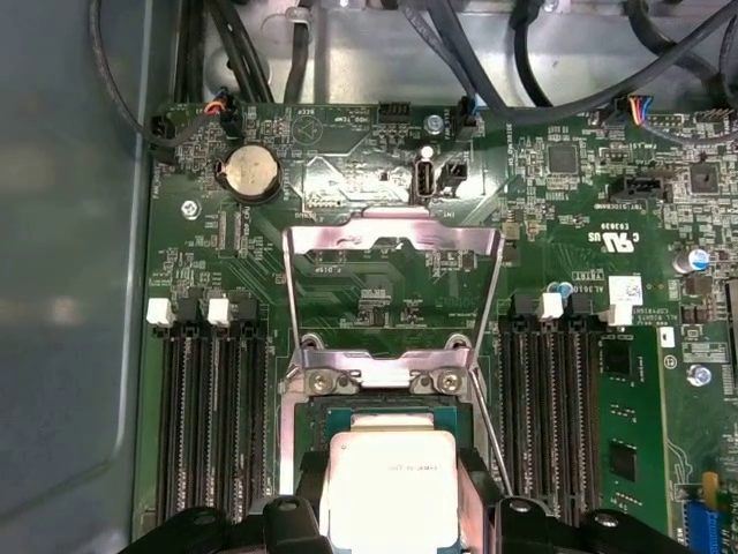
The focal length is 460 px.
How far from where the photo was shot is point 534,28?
0.670ft

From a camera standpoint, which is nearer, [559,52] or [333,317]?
[333,317]

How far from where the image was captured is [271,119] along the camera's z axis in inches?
7.15

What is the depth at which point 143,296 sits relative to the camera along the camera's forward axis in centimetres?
17.2

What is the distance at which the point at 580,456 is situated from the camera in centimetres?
16.4

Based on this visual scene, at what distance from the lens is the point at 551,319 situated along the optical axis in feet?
0.53

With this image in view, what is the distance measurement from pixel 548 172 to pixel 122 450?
0.623ft

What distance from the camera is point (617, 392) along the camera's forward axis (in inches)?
6.12

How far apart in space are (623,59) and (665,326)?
0.12 metres

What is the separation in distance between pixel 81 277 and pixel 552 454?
169 mm

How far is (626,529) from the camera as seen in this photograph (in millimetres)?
98

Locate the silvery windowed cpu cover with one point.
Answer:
(398, 238)

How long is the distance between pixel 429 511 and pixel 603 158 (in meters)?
0.15

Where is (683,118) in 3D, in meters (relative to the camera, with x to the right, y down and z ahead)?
(0.131, -0.067, 0.187)

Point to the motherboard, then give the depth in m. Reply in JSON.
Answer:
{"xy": [645, 391], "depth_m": 0.145}

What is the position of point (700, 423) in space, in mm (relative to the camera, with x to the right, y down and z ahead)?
(127, 53, 171)

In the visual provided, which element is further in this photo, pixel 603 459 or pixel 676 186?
pixel 676 186

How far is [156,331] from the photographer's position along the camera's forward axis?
158mm
